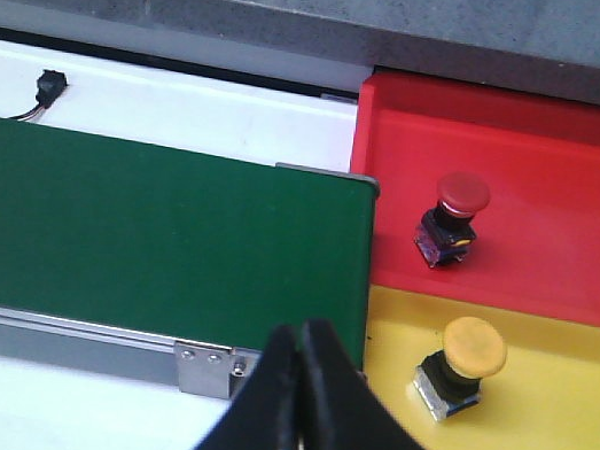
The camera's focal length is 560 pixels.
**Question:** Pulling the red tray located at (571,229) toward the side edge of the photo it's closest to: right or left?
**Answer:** Right.

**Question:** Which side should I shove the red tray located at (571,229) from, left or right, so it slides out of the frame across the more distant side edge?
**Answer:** Right.

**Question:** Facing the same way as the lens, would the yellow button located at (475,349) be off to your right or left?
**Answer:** Right.

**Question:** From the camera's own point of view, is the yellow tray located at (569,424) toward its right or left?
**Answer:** Right.

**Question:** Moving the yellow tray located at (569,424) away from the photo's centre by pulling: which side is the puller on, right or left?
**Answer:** Right.

